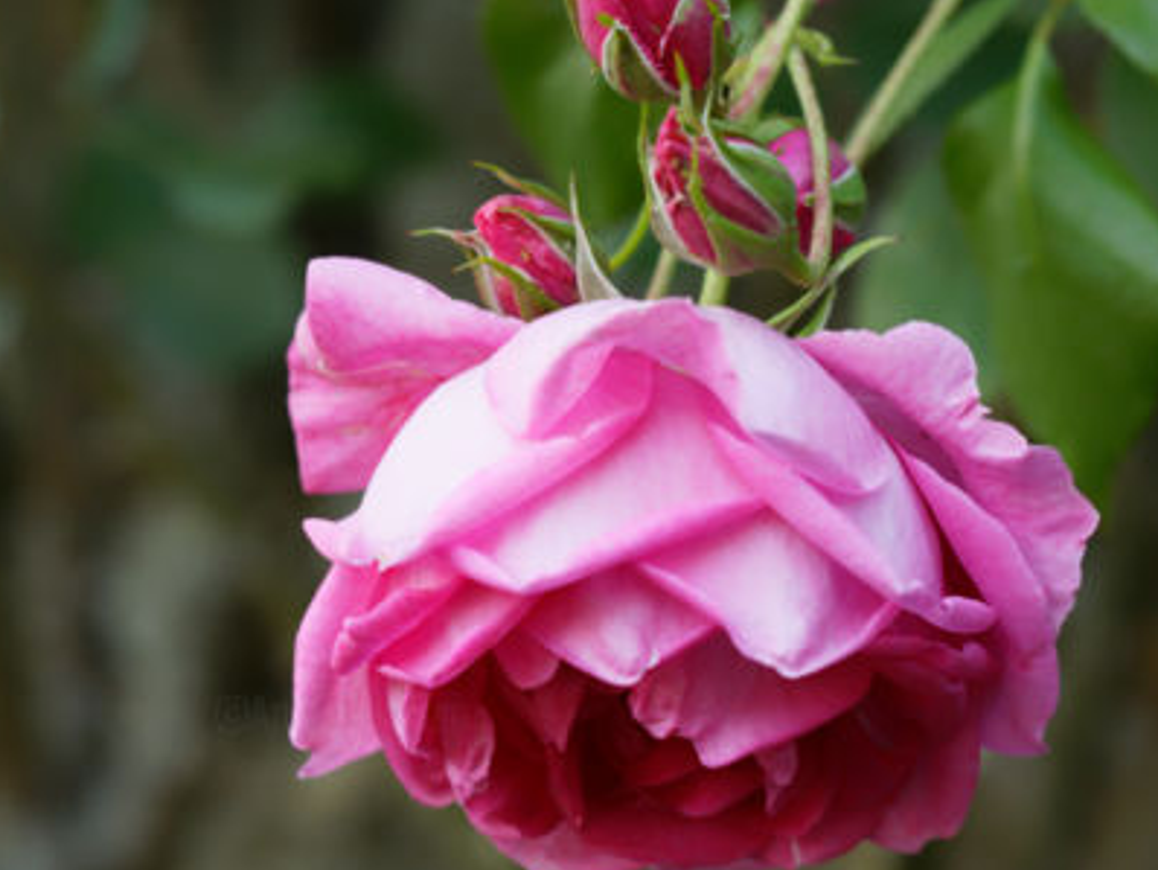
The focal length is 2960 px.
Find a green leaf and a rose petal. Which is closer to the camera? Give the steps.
Green leaf: at (1066, 274), depth ≈ 35.9 cm
Rose petal: at (967, 443), depth ≈ 30.8 cm
Depths: 30.8 < 35.9
Closer to the camera: rose petal
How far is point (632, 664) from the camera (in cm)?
29.8
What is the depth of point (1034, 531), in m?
0.311
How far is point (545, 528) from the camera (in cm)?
30.0
